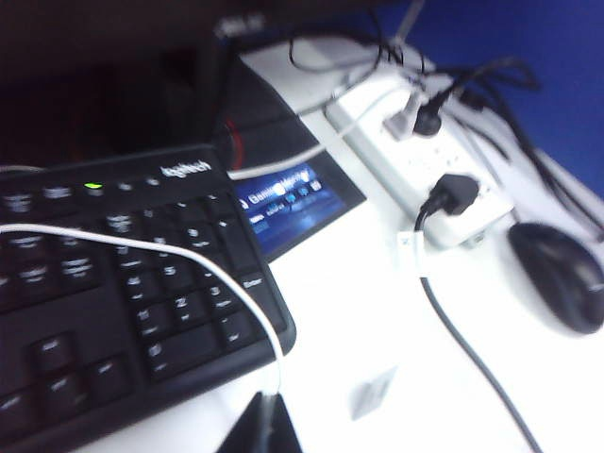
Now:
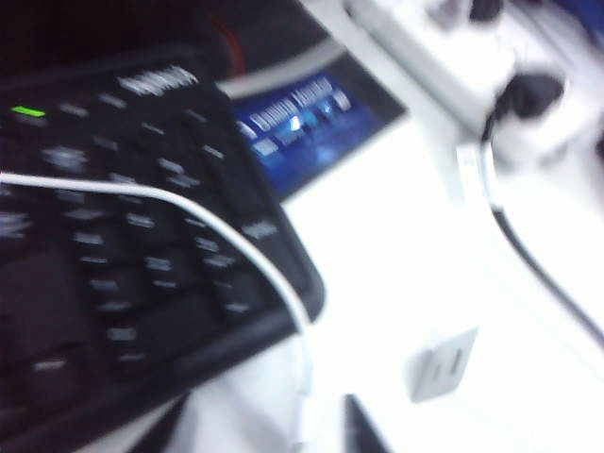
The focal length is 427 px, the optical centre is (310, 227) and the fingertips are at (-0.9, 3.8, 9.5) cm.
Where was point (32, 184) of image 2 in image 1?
[91, 239]
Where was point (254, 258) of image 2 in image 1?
[247, 302]
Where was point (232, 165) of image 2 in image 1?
[234, 233]
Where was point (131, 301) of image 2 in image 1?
[159, 327]
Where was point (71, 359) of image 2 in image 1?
[116, 366]
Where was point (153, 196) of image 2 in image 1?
[176, 252]
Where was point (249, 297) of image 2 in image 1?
[243, 331]
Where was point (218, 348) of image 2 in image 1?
[220, 365]
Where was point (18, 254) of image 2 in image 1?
[82, 287]
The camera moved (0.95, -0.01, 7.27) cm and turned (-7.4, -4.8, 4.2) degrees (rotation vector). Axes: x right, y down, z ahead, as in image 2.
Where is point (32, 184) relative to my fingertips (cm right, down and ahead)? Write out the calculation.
Match in image 1: (91, 239)
Lens distortion: small
Without the rotation = (91, 239) rotated by (7.4, 4.8, -4.2) degrees = (133, 199)
Parallax in x = 133 - 32 = 101 px
Pixels from centre = 133 - 310 = -177 px
Depth = (focal length × move right - pixels from centre × move ahead) / parallax = (427 × 0.95 - (-177) × 7.27) / 101 = (405.65 - (-1286.79)) / 101 = 1692.44 / 101 = 16.8 cm
Right of the camera = (x - centre x) × depth / focal length = (32 - 310) × 16.8 / 427 = -10.9 cm
Down from the camera = (y - centre y) × depth / focal length = (184 - 227) × 16.8 / 427 = -1.7 cm
Offset = (right, down, depth) - fingertips = (-10.9, -1.7, 16.8) - (-0.9, 3.8, 9.5) = (-10.0, -5.5, 7.3) cm
If I closed now, would that point be between the fingertips? no
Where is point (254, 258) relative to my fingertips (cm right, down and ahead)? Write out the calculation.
Match in image 1: (247, 302)
Lens distortion: small
Without the rotation = (247, 302) rotated by (7.4, 4.8, -4.2) degrees = (287, 249)
Parallax in x = 287 - 254 = 33 px
Pixels from centre = 287 - 310 = -23 px
Depth = (focal length × move right - pixels from centre × move ahead) / parallax = (427 × 0.95 - (-23) × 7.27) / 33 = (405.65 - (-167.21)) / 33 = 572.86 / 33 = 17.4 cm
Right of the camera = (x - centre x) × depth / focal length = (254 - 310) × 17.4 / 427 = -2.3 cm
Down from the camera = (y - centre y) × depth / focal length = (258 - 227) × 17.4 / 427 = 1.3 cm
Offset = (right, down, depth) - fingertips = (-2.3, 1.3, 17.4) - (-0.9, 3.8, 9.5) = (-1.4, -2.5, 7.9) cm
If I closed now, would that point be between the fingertips? no
